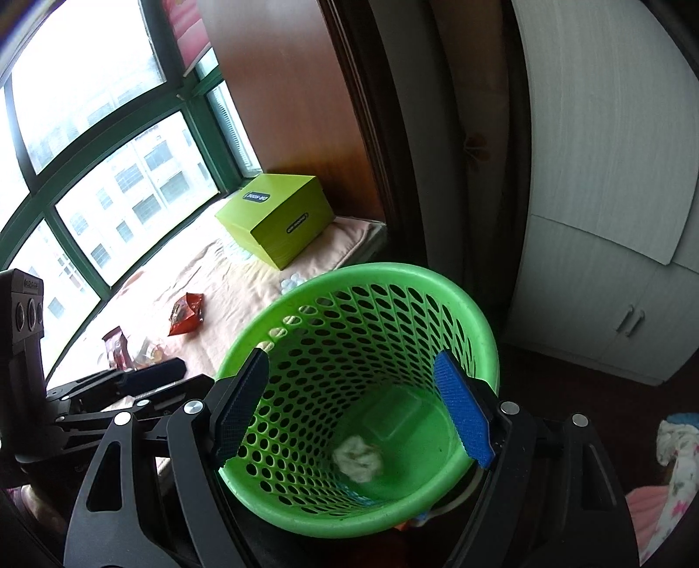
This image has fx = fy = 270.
hey which is further back, point <500, 169> or point <280, 306>
A) point <280, 306>
B) point <500, 169>
Answer:
B) point <500, 169>
What is the Euclidean distance between point <500, 169> and point <323, 404>?
A) 0.353m
B) 1.061m
C) 0.612m
Answer:
C) 0.612m
Range to point <531, 262>?
A) 0.950m
B) 0.526m
Answer:
B) 0.526m
